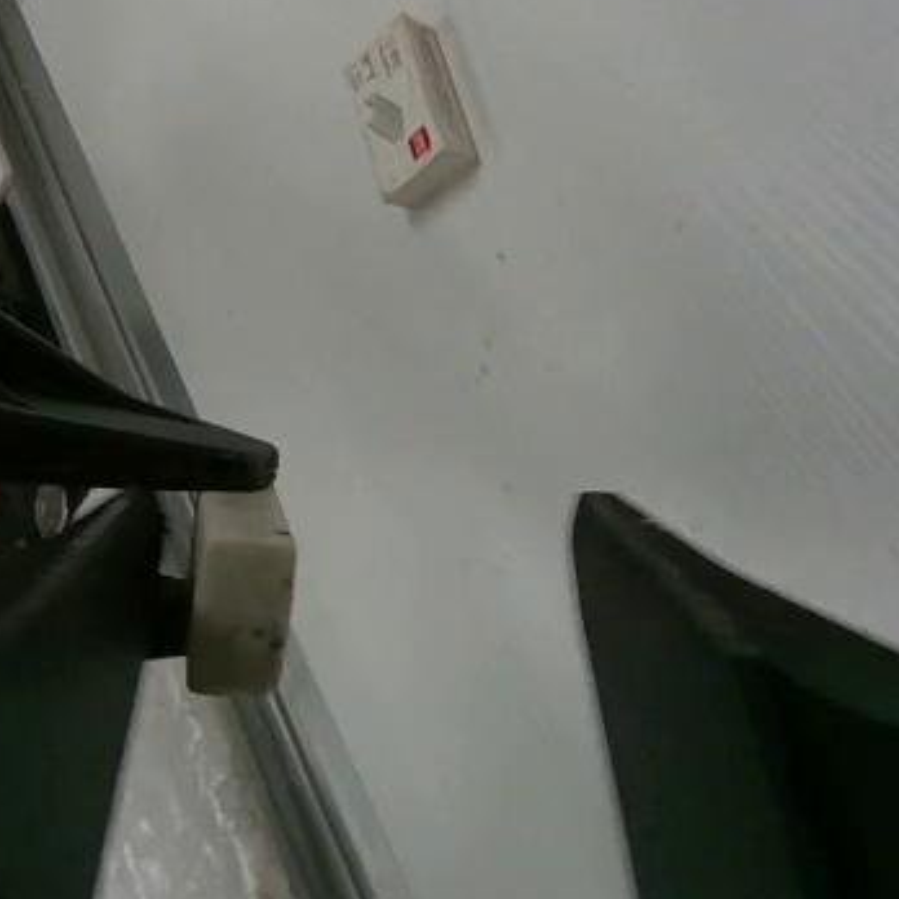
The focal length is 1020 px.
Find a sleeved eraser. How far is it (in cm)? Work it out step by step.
Pixel: (412, 107)
Endpoints: (383, 35), (436, 195)
Size in the image = √((436 - 383)² + (195 - 35)²) = 169 px
Actual size ≈ 5.5 cm
Depth = focal length · actual size / size in the image = 1020 · 5.5 / 169 = 33.2 cm
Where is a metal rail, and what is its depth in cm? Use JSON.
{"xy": [321, 786], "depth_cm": 34.1}
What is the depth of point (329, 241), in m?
0.364
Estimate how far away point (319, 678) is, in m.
0.346
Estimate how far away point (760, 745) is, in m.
0.078
